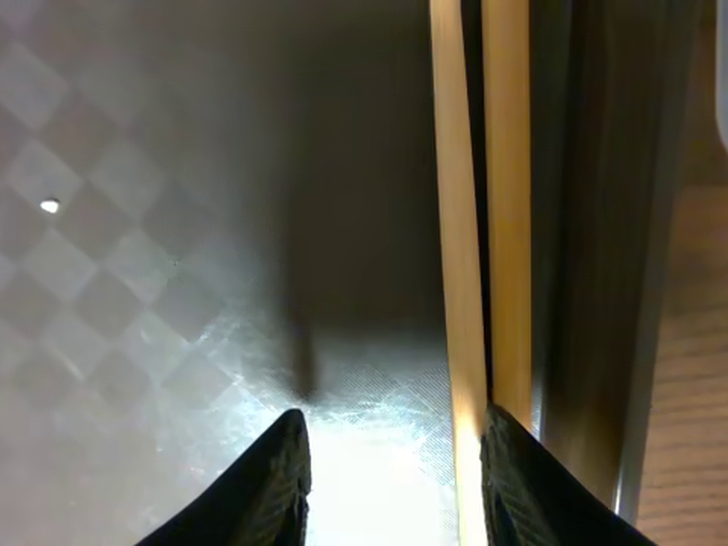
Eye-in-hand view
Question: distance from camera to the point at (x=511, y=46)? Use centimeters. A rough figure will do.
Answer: 9cm

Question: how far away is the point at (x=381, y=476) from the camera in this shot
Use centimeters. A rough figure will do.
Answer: 11cm

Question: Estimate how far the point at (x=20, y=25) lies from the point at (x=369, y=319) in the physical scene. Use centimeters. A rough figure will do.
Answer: 9cm

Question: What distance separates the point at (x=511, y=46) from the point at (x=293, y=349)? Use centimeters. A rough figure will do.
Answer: 7cm

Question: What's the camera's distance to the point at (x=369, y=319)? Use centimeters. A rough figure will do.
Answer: 11cm

